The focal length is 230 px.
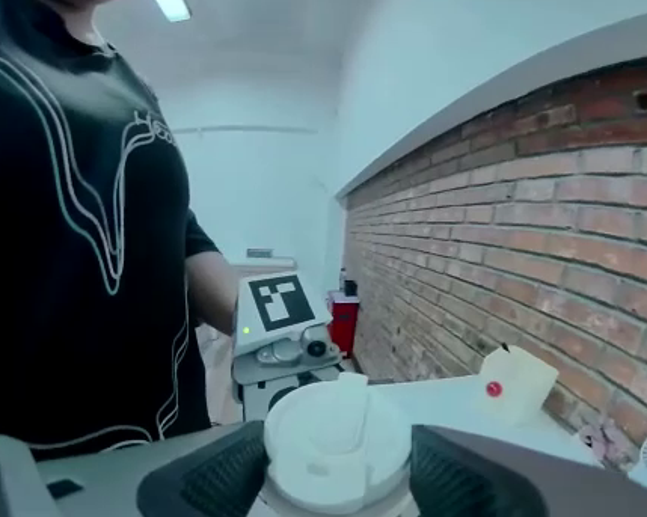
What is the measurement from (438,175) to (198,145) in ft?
7.827

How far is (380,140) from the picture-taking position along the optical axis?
3.411 feet

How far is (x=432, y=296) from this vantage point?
77.8 centimetres

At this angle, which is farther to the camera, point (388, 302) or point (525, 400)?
point (388, 302)

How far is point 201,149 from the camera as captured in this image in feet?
7.257

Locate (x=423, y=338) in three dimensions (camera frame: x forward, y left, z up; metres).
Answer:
(0.799, -0.393, -0.304)

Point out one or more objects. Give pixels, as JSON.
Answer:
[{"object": "white lid", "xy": [337, 449]}]

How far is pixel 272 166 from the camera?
2.357 metres

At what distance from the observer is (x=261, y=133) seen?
90.98 inches

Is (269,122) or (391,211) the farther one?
(269,122)

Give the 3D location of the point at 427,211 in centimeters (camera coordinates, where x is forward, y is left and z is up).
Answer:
(87.1, -41.2, 19.9)

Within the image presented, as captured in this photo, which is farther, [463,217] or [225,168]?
[225,168]

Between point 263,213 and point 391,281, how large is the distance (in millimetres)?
1663

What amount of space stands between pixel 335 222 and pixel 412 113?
1.714 meters

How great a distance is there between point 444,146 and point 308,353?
0.900 meters

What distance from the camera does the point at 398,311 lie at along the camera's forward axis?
3.410 feet

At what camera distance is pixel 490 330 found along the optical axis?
18.88 inches

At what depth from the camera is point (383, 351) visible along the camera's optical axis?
115.9 cm
